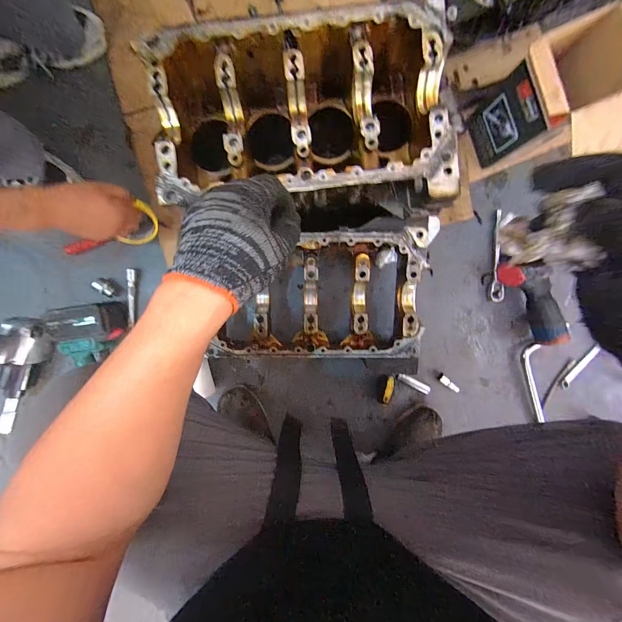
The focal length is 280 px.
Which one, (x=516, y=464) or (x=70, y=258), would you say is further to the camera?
(x=70, y=258)

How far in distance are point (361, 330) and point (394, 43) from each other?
1.451ft

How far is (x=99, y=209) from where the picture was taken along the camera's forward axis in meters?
0.463

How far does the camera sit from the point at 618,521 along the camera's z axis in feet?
0.809

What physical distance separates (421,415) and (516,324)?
11.48 inches

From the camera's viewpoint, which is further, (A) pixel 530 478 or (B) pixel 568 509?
(A) pixel 530 478

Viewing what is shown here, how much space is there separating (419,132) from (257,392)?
0.573 m

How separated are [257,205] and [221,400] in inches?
19.51

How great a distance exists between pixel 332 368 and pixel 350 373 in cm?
4.4

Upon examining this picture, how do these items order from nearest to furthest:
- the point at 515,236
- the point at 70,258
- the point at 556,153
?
the point at 515,236 → the point at 556,153 → the point at 70,258

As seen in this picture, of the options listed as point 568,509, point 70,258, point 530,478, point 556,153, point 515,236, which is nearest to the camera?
point 515,236

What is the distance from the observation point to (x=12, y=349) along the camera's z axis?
54.7 centimetres

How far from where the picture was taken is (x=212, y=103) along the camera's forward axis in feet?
1.529

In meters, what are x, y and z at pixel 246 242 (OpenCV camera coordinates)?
(-0.049, -0.052, 0.215)

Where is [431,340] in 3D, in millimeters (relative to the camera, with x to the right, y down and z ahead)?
(274, 68, 646)

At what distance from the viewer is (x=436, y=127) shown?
1.260ft

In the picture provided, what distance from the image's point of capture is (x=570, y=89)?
0.455 m

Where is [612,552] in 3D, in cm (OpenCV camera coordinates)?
(26.6, 21.3, 25.1)

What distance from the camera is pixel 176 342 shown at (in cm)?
20.4

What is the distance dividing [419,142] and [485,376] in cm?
51.9

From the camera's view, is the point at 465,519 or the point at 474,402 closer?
the point at 465,519

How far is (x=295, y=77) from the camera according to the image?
1.275ft

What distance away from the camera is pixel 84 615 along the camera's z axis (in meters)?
0.199
